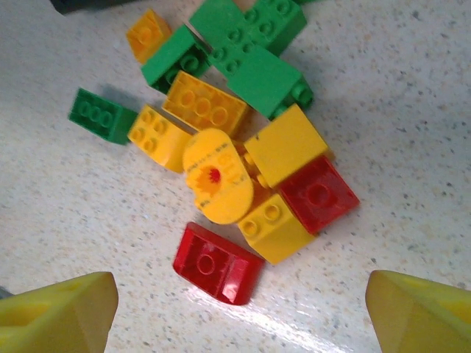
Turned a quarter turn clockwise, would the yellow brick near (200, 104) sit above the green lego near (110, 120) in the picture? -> No.
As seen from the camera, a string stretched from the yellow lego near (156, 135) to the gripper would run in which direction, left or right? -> Right.
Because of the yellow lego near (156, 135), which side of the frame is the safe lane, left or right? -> Right.
